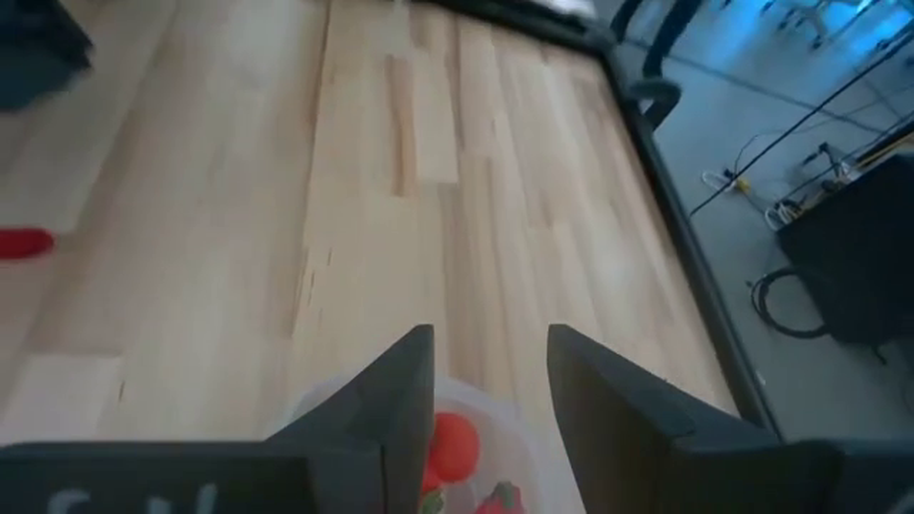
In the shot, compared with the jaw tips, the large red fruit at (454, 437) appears lower.
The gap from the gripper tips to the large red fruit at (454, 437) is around 18.4 centimeters.
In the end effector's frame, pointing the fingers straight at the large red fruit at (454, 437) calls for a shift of 1.0 centimeters to the left and 13.8 centimeters down.
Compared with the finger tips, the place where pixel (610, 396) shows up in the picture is lower.
